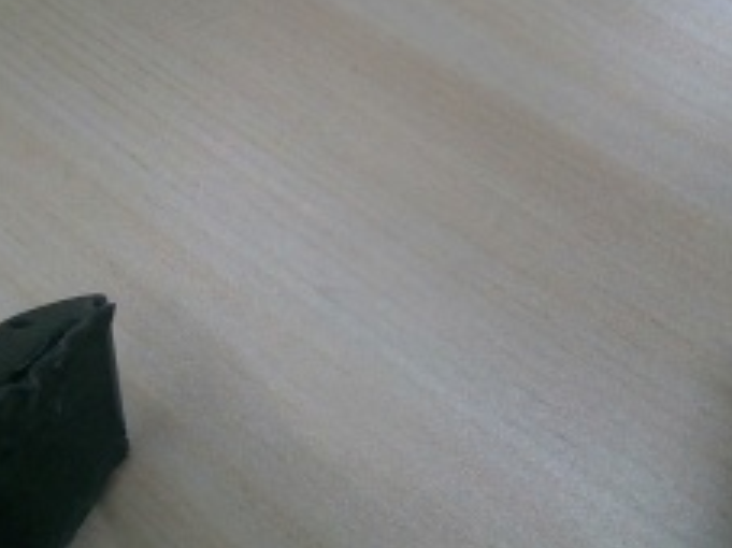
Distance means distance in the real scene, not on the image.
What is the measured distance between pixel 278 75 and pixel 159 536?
7.9 cm

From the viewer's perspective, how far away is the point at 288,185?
11.6 cm

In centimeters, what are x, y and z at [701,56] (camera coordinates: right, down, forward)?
(6.2, -4.0, 12.6)

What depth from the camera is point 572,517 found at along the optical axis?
9.2 cm

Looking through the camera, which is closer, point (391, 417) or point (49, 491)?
point (49, 491)

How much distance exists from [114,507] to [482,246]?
0.065 m

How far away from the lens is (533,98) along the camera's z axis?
0.123 metres

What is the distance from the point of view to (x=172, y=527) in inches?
3.65

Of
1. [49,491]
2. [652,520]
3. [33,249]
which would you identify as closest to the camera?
[49,491]

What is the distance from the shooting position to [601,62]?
0.412 feet

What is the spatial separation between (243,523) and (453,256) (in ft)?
0.162

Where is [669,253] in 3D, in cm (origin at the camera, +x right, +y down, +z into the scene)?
(4.8, -0.3, 10.8)

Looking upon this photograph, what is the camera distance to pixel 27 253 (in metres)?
0.112

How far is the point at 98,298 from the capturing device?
82 millimetres

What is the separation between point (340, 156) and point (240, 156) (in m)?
0.017

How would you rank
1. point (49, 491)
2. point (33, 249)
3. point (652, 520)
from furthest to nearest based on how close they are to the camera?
point (33, 249) > point (652, 520) > point (49, 491)

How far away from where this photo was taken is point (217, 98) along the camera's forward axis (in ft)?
0.409

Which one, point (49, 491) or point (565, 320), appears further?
point (565, 320)

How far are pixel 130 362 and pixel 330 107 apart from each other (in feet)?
0.178

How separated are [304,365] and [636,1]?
9.5 centimetres

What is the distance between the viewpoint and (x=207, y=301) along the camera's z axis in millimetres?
107

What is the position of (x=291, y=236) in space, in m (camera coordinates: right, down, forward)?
(-0.012, -0.006, 0.112)
